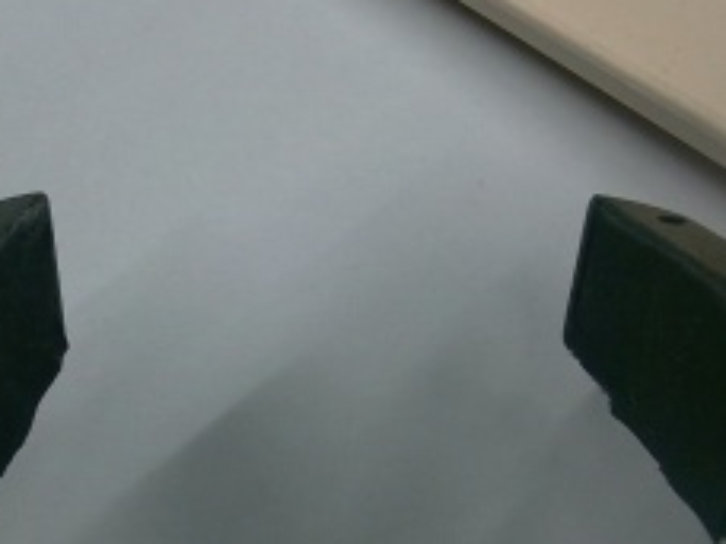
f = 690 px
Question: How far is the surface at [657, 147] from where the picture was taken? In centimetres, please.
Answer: about 14.4 cm

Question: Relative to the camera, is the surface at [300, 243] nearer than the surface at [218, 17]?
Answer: yes

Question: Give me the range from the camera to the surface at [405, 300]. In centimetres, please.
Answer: about 13.2 cm

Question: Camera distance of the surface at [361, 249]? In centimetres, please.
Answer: about 13.7 cm

